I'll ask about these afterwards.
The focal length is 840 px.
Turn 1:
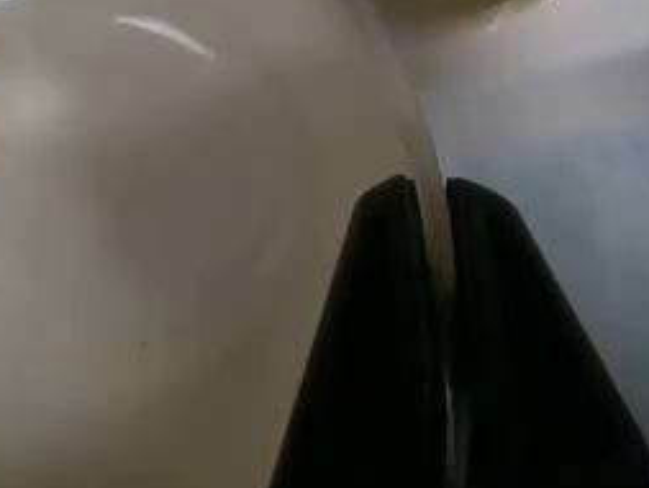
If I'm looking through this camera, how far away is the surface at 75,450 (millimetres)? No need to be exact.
191 millimetres.
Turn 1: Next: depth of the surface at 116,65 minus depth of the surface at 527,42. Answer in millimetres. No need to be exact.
-37 millimetres.
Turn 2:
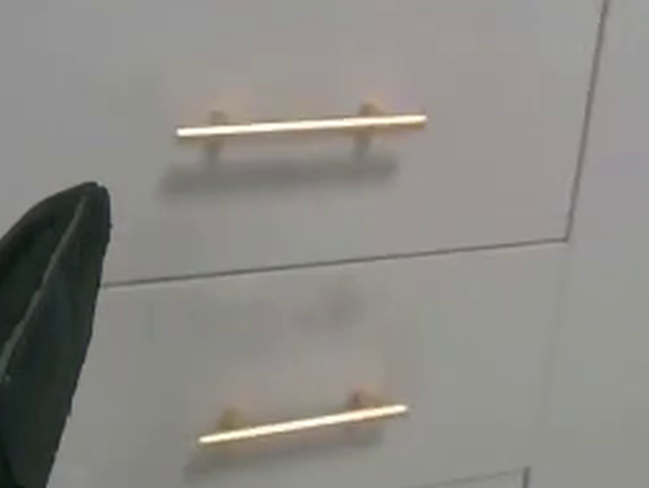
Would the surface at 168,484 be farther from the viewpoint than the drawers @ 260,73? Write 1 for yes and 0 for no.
1
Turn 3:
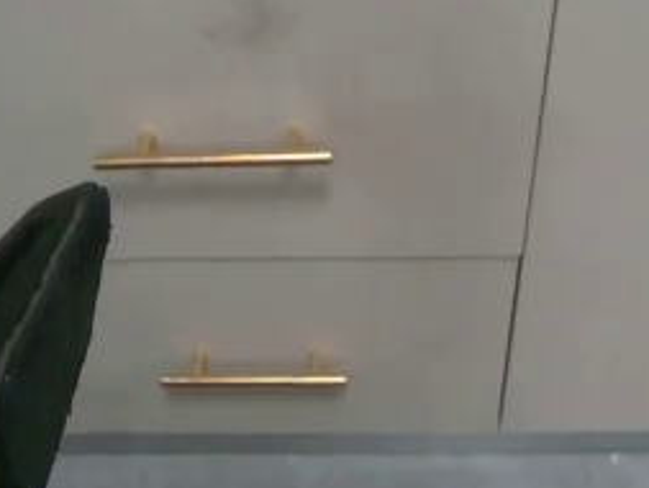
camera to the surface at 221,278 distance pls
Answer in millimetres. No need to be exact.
654 millimetres.
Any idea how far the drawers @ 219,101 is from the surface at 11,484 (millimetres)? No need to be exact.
453 millimetres.
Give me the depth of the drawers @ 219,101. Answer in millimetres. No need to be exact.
534 millimetres.
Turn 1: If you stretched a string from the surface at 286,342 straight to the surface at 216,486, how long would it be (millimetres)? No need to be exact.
33 millimetres.
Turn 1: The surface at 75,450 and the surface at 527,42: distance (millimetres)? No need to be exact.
153 millimetres.
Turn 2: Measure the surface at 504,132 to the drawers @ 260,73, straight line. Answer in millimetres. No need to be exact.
175 millimetres.
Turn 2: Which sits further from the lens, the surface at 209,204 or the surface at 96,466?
The surface at 96,466.
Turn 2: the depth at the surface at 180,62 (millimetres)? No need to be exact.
486 millimetres.
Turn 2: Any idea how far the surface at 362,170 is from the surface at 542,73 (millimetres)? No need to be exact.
137 millimetres.
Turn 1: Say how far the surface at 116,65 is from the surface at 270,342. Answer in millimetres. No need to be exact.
70 millimetres.
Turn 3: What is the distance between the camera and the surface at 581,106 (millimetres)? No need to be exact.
524 millimetres.
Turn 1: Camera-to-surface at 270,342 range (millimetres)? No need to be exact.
185 millimetres.
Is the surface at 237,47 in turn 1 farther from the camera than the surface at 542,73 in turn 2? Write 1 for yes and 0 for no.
0
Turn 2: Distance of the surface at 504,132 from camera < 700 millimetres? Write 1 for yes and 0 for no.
1
